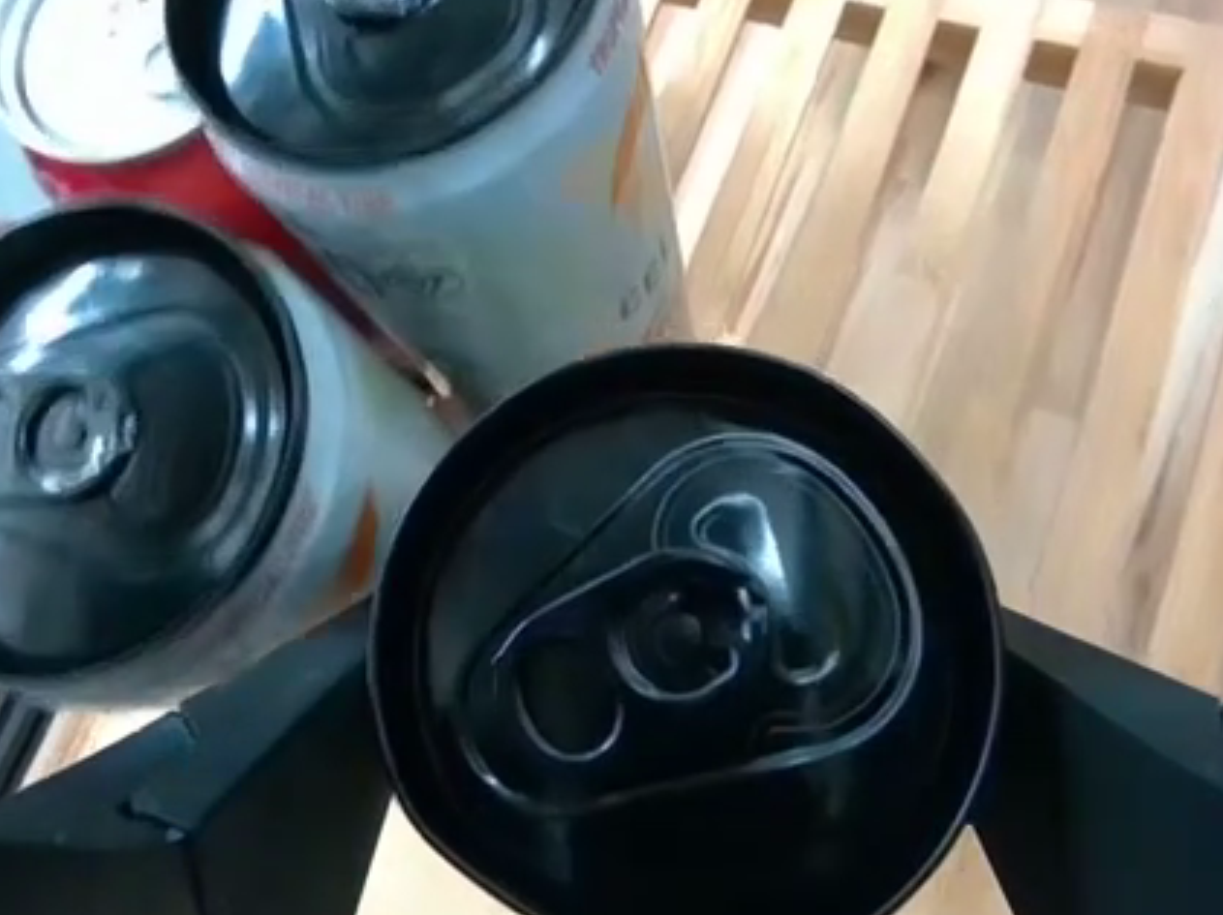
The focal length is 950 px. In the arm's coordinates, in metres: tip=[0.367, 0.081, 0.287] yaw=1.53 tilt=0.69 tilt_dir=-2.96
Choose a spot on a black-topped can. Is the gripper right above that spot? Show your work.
Black-topped can: pixel (687, 655)
Going straight down, the gripper lands at: (677, 636)
Offset right in the picture ≈ 0.003 m
Offset up in the picture ≈ -0.006 m
Picture right, in the arm's axes = (cos(yaw), sin(yaw)) = (cos(1.53), sin(1.53)) = (0.041, 0.999)
Picture up, in the arm's axes = (-sin(yaw), cos(yaw)) = (-0.999, 0.041)
Move = offset right · picture right + offset up · picture up = 0.003 · (0.041, 0.999) + (-0.006) · (-0.999, 0.041) = (0.006, 0.003) m
Target = tip + move = (0.367, 0.081) + (0.006, 0.003) = (0.373, 0.084) m
Length of the move = √(0.006² + 0.003²) = 0.007 m
Lined up (within 0.02 m)? 0.007 < 0.02, so yes
